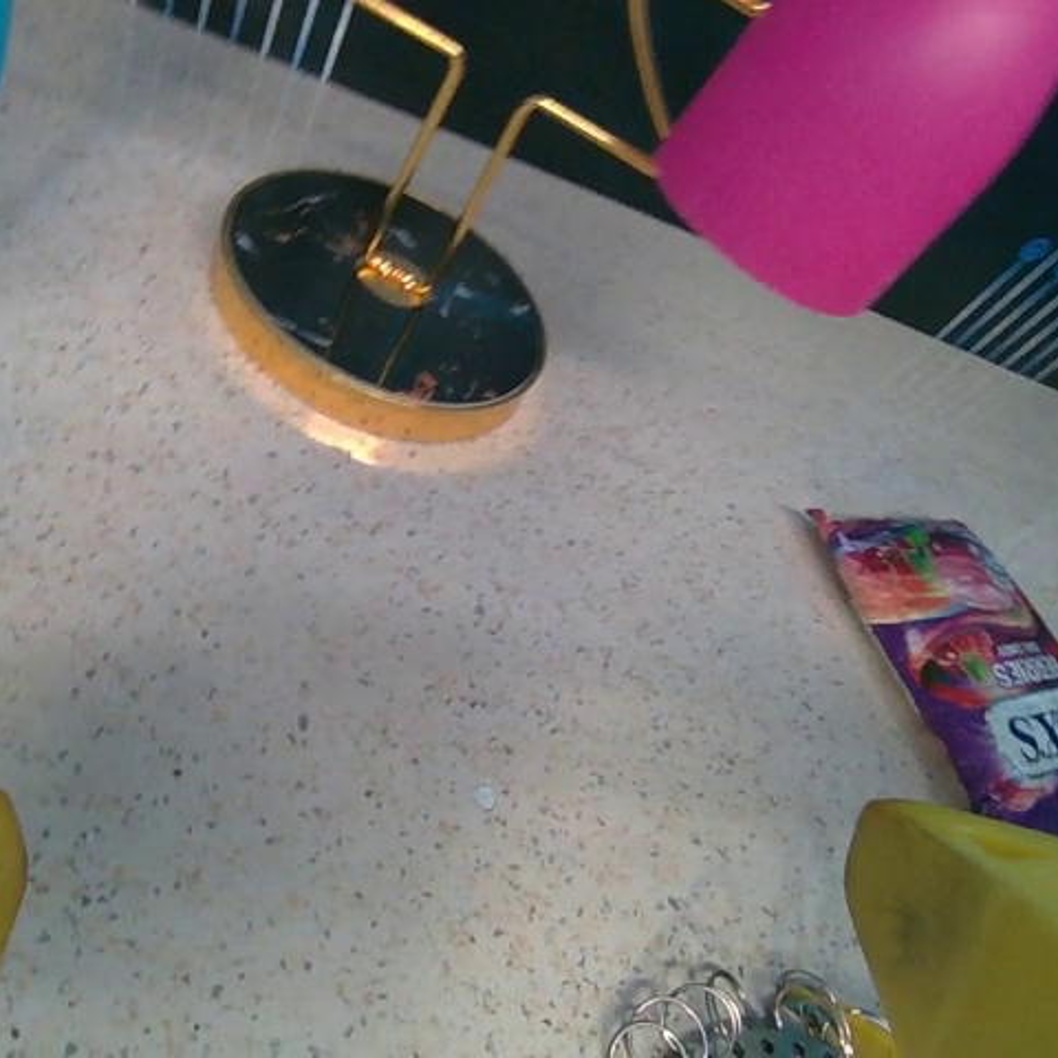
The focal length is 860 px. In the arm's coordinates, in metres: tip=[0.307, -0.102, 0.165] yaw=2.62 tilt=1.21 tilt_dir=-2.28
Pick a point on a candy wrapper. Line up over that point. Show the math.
Candy wrapper: at (1030, 739)
Where the gripper would land: (158, 1050)
Offset right in the picture ~ 0.337 m
Offset up in the picture ~ 0.132 m
Picture right, in the arm's axes = (cos(yaw), sin(yaw)) = (cos(2.62), sin(2.62)) = (-0.867, 0.498)
Picture up, in the arm's axes = (-sin(yaw), cos(yaw)) = (-0.498, -0.867)
Move = offset right * picture right + offset up * picture up = 0.337 * (-0.867, 0.498) + 0.132 * (-0.498, -0.867) = (-0.358, 0.053) m
Target = tip + move = (0.307, -0.102) + (-0.358, 0.053) = (-0.051, -0.049) m
Length of the move = sqrt((-0.358)**2 + 0.053**2) = 0.362 m
Lined up before the move (within 0.02 m)? 0.362 >= 0.02, so no
